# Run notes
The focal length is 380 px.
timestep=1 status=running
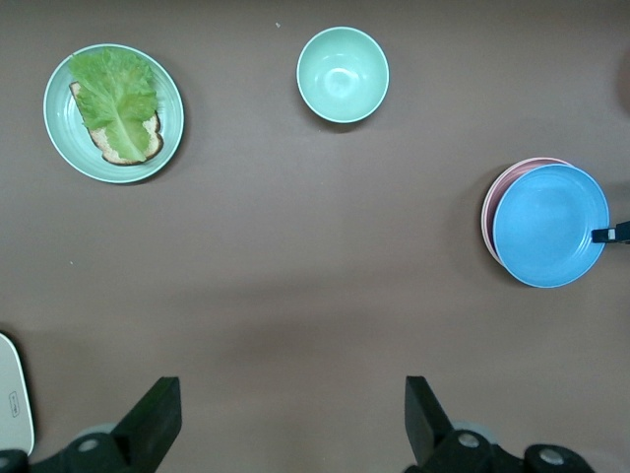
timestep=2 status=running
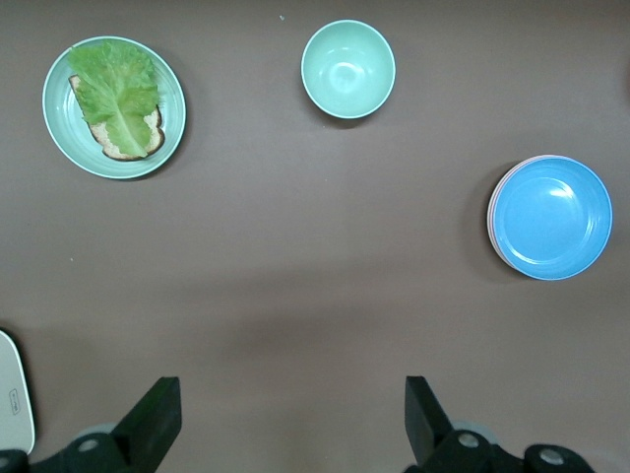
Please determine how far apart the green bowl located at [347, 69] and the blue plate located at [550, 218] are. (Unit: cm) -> 41.4 cm
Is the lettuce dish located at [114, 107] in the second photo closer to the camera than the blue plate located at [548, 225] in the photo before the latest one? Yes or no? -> Yes
